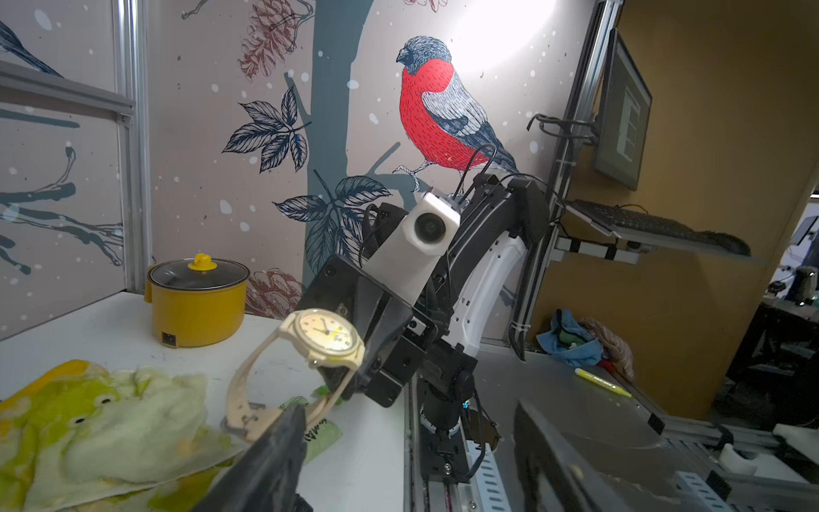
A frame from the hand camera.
[INFO] end effector lateral offset to the cream watch near (320, 331): left by 4 cm
[INFO] the cream watch near (320, 331) forward separation from the gripper tips along the tool axis: 4 cm
